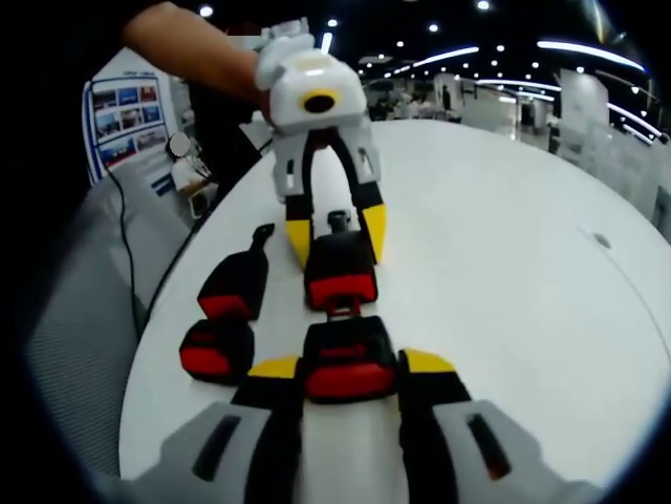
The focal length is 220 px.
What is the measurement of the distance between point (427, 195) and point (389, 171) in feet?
0.43

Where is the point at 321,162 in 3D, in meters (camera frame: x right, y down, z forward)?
(-0.056, -0.245, 0.531)

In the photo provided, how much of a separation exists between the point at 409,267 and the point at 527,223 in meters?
0.20

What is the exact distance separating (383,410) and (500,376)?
78 mm

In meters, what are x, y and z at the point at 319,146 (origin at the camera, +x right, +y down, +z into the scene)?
(-0.023, -0.108, 0.196)

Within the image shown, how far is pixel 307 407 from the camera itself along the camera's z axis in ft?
0.35

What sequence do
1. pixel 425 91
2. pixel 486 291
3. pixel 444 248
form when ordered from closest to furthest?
pixel 486 291 < pixel 444 248 < pixel 425 91

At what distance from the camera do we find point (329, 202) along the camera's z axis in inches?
12.60

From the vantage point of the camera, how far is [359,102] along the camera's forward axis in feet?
0.41

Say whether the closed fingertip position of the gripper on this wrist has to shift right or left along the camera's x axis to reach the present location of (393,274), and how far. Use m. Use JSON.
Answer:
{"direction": "right", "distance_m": 0.039}

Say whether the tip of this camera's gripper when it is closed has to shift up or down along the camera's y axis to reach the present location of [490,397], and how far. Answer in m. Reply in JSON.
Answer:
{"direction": "down", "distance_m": 0.022}

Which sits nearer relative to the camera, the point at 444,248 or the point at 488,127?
the point at 444,248

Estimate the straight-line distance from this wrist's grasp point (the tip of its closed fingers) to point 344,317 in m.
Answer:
0.03

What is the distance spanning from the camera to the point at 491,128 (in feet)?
3.47

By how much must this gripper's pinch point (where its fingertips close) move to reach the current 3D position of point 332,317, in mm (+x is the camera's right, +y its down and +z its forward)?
(-11, -19, 27)

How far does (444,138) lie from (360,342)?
80.4 centimetres

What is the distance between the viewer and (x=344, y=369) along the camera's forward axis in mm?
97

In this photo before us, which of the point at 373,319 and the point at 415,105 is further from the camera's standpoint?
the point at 415,105

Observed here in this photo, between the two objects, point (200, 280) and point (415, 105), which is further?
point (415, 105)

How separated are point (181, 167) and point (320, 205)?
1.82 m

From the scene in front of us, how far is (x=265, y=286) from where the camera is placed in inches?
7.71

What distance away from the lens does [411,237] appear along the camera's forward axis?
222mm

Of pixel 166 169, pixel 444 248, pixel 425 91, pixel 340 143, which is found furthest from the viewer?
pixel 425 91

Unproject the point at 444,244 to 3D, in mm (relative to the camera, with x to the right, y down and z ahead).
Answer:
(102, -14, 207)

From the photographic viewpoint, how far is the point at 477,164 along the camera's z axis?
0.40m

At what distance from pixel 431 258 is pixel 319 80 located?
173 mm

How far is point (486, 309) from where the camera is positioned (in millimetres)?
140
